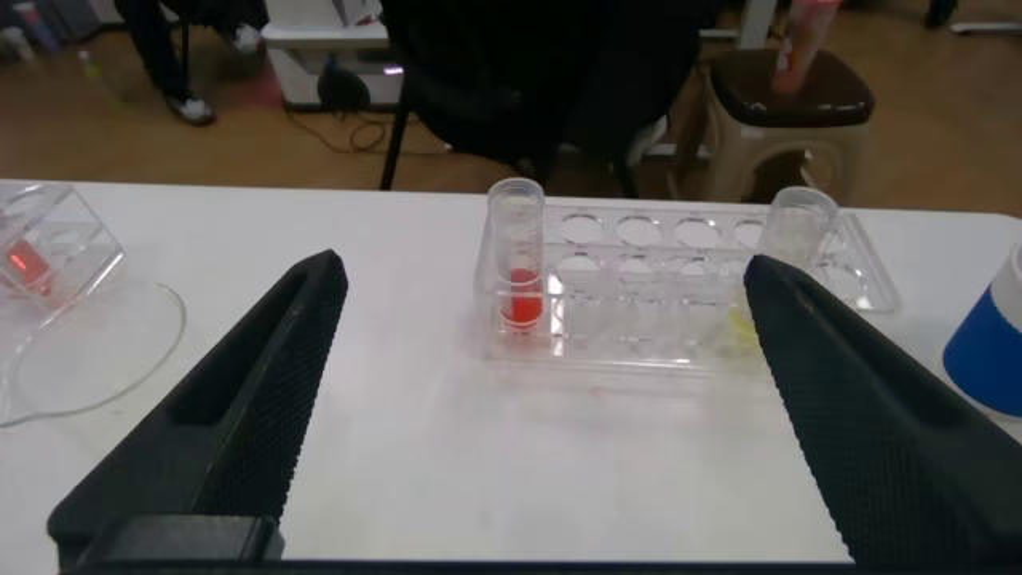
Q: If the robot picked up the blue-and-white paper cup, would it need to carry it left or right to reach the emptied-looking test tube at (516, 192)?
A: left
Q: in the photo, does the emptied-looking test tube have to go down or up to get to the blue-and-white paper cup?
A: down
Q: Based on the photo, is the emptied-looking test tube narrow enough to grip with fingers that open to 4 centimeters? True or false?
A: true
